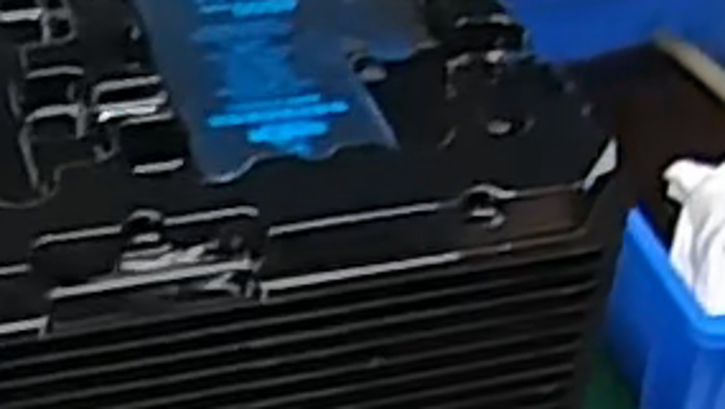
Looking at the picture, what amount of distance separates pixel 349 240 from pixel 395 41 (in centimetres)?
8.2

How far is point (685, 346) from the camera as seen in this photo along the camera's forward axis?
1.470ft

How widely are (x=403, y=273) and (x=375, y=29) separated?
3.29 inches

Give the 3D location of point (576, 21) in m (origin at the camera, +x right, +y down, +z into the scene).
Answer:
(0.087, -0.075, 0.608)

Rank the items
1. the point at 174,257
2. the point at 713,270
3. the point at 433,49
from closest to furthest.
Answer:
the point at 174,257 → the point at 433,49 → the point at 713,270

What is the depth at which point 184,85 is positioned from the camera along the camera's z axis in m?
0.331

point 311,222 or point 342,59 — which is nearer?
point 311,222

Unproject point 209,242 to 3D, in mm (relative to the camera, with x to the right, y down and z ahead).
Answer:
(-30, 7, 285)

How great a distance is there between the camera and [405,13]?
37.0 cm

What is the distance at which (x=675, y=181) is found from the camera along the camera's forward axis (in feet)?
1.767

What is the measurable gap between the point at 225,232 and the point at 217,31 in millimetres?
82

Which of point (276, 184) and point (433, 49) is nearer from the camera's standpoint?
point (276, 184)

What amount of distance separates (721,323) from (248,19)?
17.7 centimetres

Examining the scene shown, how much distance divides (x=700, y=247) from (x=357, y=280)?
22.3 cm

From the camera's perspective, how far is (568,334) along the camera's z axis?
323 millimetres

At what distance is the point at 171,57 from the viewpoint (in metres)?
0.341

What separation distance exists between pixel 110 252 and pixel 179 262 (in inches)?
0.55

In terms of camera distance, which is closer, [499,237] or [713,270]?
[499,237]

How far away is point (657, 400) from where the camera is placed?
480 mm

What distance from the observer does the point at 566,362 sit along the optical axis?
32.8 cm

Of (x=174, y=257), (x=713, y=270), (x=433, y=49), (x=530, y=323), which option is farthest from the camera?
(x=713, y=270)

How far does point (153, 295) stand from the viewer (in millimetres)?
285

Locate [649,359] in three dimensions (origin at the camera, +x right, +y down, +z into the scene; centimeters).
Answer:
(9.2, 5.0, 47.9)
